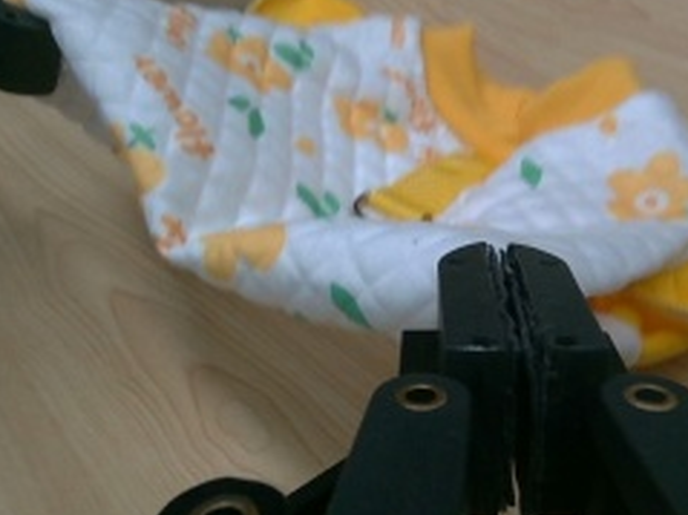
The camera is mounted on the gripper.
The camera is separated from the fabric at 410,156 by 21.5 centimeters.
From the viewpoint of this photo, pixel 205,237 is 16.8 centimeters away.
Seen from the camera, pixel 542,340 lies at a depth of 7.7 centimeters.
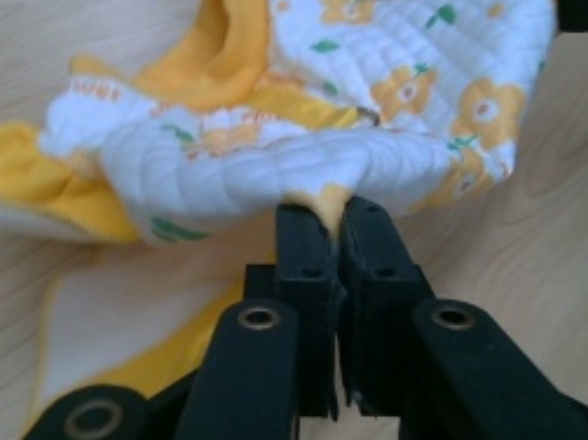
The camera is separated from pixel 80,176 by 16.5 centimeters.
From the viewpoint of this photo, pixel 291,363 is 6.1 centimeters away.
Seen from the camera, pixel 108,324 lies at a depth of 18.6 centimeters.
